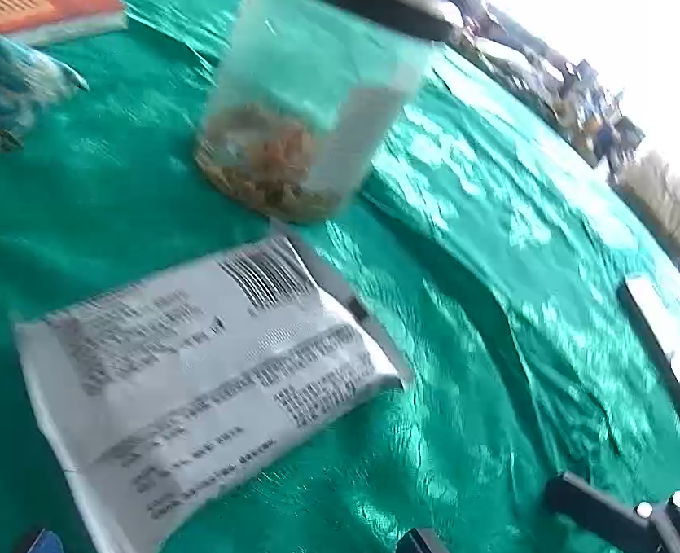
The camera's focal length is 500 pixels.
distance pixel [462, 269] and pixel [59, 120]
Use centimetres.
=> About 22.4 cm.
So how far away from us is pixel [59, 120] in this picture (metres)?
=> Somewhere near 0.225 m.
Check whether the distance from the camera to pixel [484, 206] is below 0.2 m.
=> no
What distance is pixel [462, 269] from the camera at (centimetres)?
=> Around 26.8 cm.
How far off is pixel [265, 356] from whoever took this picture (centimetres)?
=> The camera is 16.2 cm from pixel [265, 356].
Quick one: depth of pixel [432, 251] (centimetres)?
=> It's 27.0 cm away.
